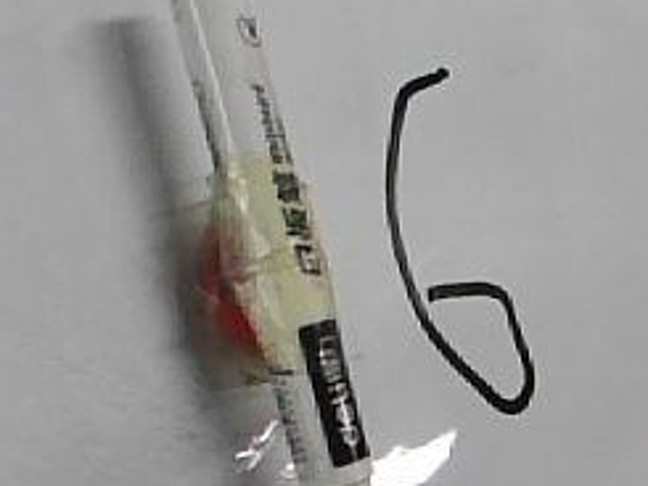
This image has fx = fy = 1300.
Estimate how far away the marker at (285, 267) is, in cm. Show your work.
Actual span ≈ 2.0 cm
Opposite edges: (221, 282), (324, 259)
Apparent span = √((324 − 221)² + (282 − 259)²) = 106 px
Distance from the camera = focal length × actual span / apparent span = 1300 × 2.0 / 106 = 24.5 cm
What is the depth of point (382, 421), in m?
0.293
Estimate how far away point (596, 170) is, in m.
0.365
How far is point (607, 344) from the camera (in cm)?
35.3
